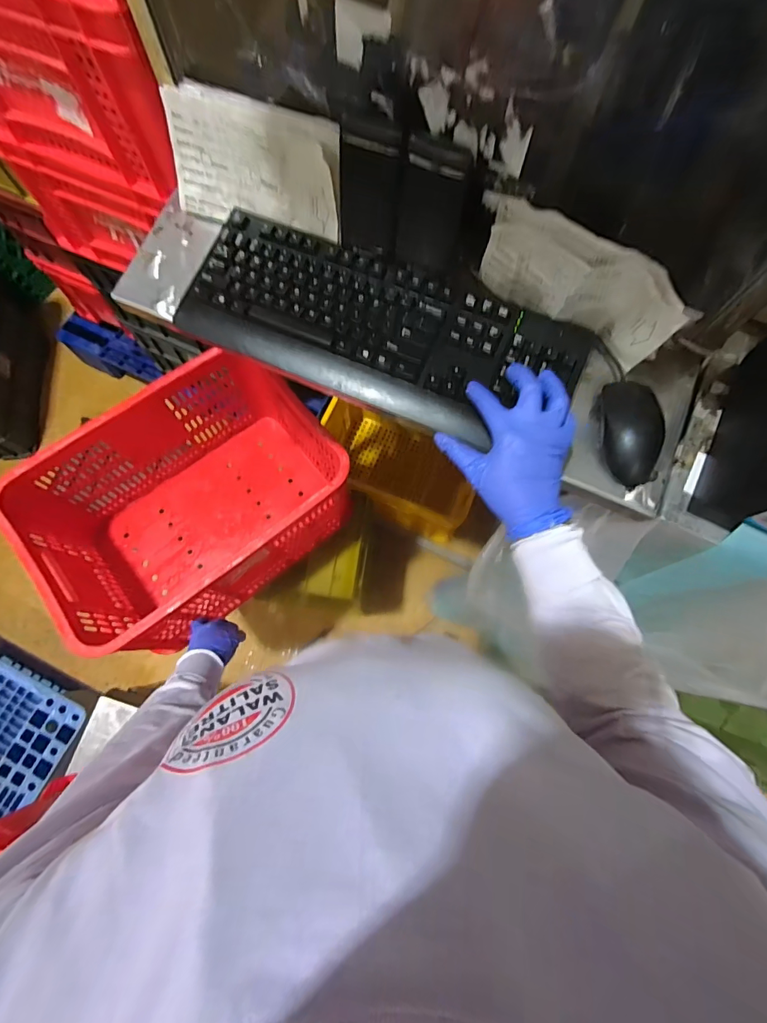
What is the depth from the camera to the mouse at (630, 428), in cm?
46.1
